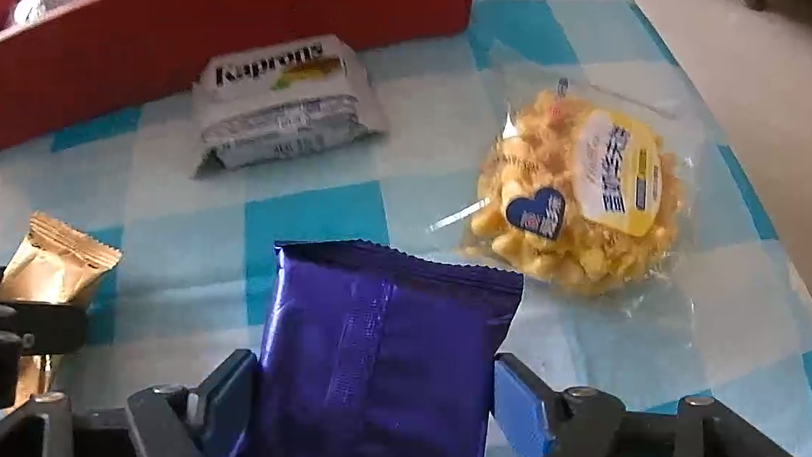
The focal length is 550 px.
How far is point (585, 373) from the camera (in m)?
0.181
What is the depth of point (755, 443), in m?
0.067
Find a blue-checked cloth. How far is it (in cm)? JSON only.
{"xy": [731, 327], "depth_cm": 18.4}
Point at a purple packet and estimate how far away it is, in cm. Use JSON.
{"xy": [379, 347], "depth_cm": 13.6}
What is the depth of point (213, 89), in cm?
23.3
